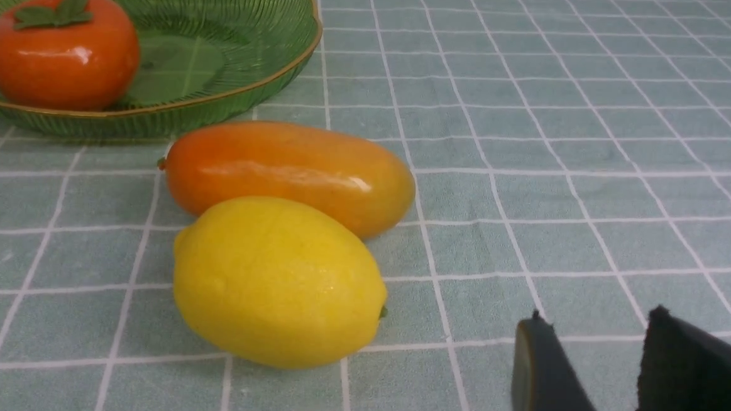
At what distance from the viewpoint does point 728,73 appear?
46.4 centimetres

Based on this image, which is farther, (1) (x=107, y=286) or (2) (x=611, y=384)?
(1) (x=107, y=286)

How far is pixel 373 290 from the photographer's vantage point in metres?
0.219

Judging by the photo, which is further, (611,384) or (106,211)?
(106,211)

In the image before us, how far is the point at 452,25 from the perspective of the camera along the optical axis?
49.8cm

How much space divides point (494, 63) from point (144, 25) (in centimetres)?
27.6

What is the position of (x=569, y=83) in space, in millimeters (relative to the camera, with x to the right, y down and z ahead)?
(156, -93, 436)

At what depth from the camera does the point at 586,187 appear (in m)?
0.344

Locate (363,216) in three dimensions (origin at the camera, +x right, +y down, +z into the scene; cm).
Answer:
(-0.1, 0.5, 26.3)

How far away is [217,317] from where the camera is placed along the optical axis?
0.206m

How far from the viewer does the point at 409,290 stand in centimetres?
27.6

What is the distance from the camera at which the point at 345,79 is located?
16.59 inches

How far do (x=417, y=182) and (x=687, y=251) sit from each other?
0.500 ft

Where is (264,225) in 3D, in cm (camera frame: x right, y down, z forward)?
(-3.8, 0.8, 21.4)

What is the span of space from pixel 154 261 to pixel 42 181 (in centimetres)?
9.4

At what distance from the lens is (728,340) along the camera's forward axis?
26.5cm

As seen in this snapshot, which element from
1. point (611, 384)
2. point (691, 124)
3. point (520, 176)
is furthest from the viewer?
point (691, 124)

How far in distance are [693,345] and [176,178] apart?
21.9 centimetres

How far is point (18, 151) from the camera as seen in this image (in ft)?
1.112

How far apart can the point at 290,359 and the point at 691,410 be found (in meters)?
0.143

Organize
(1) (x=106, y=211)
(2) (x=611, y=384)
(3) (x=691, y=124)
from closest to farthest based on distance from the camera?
(2) (x=611, y=384) → (1) (x=106, y=211) → (3) (x=691, y=124)

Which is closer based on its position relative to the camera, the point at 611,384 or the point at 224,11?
the point at 611,384

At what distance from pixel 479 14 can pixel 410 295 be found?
336 millimetres
